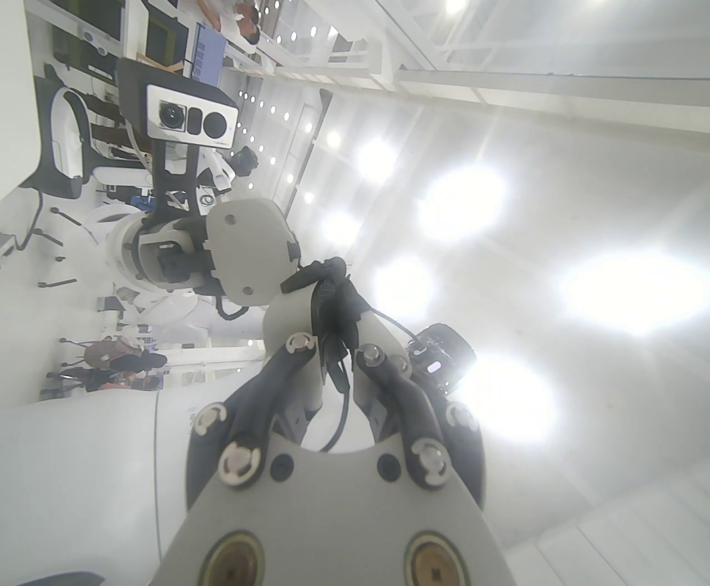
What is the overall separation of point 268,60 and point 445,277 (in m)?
6.494

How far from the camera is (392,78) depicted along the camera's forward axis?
4.206 meters

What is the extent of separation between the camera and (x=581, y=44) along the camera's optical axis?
2.788m

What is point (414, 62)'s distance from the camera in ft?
13.795

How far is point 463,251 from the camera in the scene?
12.266 ft

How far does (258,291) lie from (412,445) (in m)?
0.111

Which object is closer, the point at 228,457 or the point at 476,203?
the point at 228,457

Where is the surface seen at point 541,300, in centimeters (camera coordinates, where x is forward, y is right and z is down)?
(314.0, 254.1, 11.9)

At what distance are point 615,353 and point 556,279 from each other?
98.5 centimetres

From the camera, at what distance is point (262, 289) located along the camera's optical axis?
0.467 ft

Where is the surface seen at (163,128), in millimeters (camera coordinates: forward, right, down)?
(160, -115, -105)

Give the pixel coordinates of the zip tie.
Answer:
(331, 318)

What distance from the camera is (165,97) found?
14.9cm

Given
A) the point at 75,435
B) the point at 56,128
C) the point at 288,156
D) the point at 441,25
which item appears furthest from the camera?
the point at 288,156

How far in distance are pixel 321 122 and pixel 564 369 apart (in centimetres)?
617.7

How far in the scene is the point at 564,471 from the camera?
127.49 inches

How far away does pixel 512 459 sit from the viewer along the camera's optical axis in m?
3.566

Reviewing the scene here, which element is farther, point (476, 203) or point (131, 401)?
point (476, 203)
